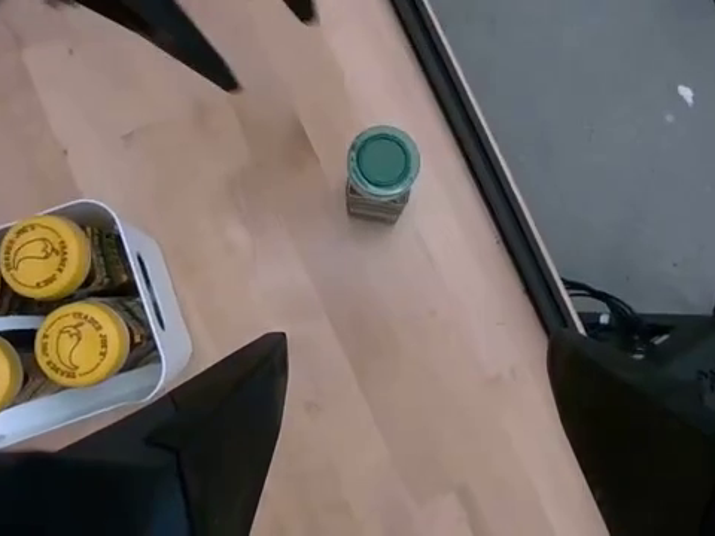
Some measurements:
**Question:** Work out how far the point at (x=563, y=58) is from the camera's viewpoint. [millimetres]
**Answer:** 1264 millimetres or so.

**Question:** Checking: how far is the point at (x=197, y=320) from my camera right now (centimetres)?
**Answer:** Its depth is about 39.4 centimetres.

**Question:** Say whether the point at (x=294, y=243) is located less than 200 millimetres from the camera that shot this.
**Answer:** Nope.

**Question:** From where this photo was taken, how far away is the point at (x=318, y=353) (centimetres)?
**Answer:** Depth: 39.3 centimetres.

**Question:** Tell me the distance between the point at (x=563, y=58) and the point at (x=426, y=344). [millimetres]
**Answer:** approx 1174 millimetres

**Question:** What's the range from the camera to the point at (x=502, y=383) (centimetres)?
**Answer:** It's about 39.3 centimetres away.

